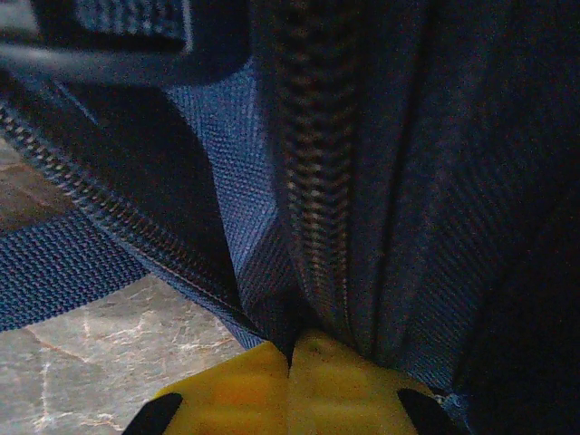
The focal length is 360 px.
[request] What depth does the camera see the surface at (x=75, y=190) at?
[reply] 61 mm.
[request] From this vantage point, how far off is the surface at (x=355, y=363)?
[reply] 73 mm.
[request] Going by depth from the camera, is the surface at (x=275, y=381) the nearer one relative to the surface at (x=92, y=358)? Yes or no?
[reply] Yes.
